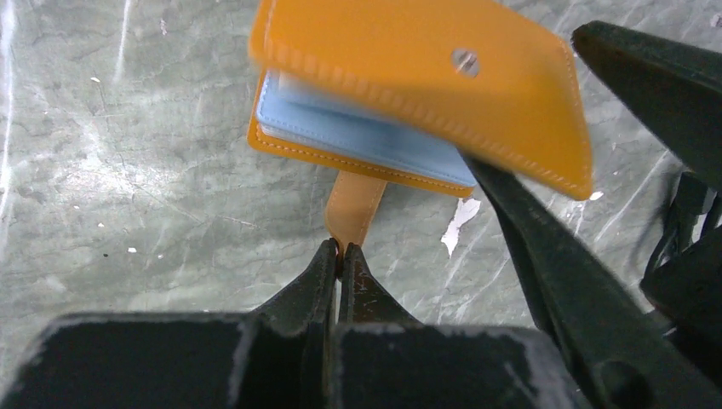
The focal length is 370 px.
Q: distance the spot at pixel (402, 69) and the spot at pixel (254, 74)
I need it in centimetres.
A: 6.8
Q: What depth does the camera see the spot at pixel (441, 189) at in centimetres?
A: 15.9
Q: Let me know the depth of the spot at pixel (226, 204). I need it in centimetres.
A: 15.4
Q: Out of the spot at pixel (402, 69) and the spot at pixel (370, 247), which one is the farther away?
A: spot at pixel (370, 247)
Q: For this image, determine the depth of the spot at pixel (254, 74). I need it in centimetres.
A: 13.5
Q: Determine the distance from the spot at pixel (46, 237) to the spot at pixel (226, 204). I need it in centimetres.
A: 6.9
Q: Give me the range from the camera to the spot at pixel (46, 237). I need it in centimetres.
A: 14.2
